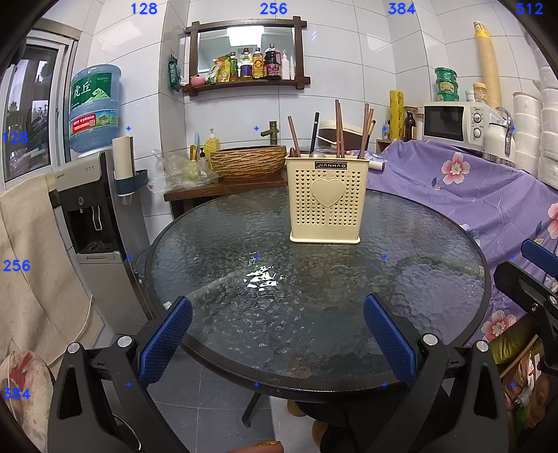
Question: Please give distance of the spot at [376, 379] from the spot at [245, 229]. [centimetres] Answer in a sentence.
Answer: The actual distance between the spot at [376, 379] and the spot at [245, 229] is close to 38.8 cm.

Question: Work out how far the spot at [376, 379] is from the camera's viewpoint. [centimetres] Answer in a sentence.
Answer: The spot at [376, 379] appears at a camera distance of 14.6 cm.

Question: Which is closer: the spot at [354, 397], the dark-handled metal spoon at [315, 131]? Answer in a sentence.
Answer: Between the spot at [354, 397] and the dark-handled metal spoon at [315, 131], the one closer to the camera is the spot at [354, 397].

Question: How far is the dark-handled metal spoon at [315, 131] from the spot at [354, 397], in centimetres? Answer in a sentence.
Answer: The distance from the dark-handled metal spoon at [315, 131] to the spot at [354, 397] is 40.6 cm.

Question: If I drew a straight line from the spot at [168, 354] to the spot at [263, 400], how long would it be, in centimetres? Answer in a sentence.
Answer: Measured point to point, the spot at [168, 354] and the spot at [263, 400] are 87.4 cm apart.

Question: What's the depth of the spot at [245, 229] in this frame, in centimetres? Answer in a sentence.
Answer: The spot at [245, 229] has a depth from the camera of 46.9 cm.

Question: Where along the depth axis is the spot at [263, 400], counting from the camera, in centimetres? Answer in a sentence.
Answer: By my estimate, the spot at [263, 400] is 68.4 cm from the camera.

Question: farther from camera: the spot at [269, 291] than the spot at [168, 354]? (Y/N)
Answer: Y

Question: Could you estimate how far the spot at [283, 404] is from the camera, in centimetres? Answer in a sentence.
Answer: From the lens, the spot at [283, 404] is about 65.6 cm away.

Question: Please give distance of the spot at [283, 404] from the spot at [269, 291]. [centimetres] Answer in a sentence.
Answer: The distance of the spot at [283, 404] from the spot at [269, 291] is about 70.7 cm.

